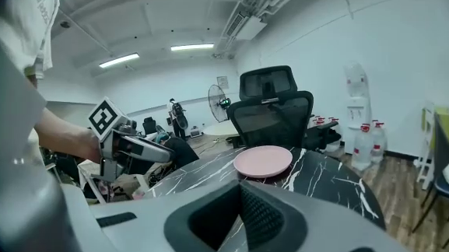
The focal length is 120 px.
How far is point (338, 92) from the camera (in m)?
1.546
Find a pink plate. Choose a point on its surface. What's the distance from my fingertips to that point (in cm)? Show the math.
Where the fingertips would meet: at (232, 180), depth: about 10.7 cm
Pink plate: at (261, 162), depth: about 50.3 cm
Forward = object depth - fingertip depth = 50.3 - 10.7 = 39.6 cm
Right of the fingertips: about 10.6 cm
Down from the fingertips: about 11.1 cm
Straight-line distance = sqrt(forward^2 + right^2 + down^2) = sqrt(39.6^2 + 10.6^2 + 11.1^2) = 42.5 cm
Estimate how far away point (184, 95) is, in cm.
424.1
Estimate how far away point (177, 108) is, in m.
3.067
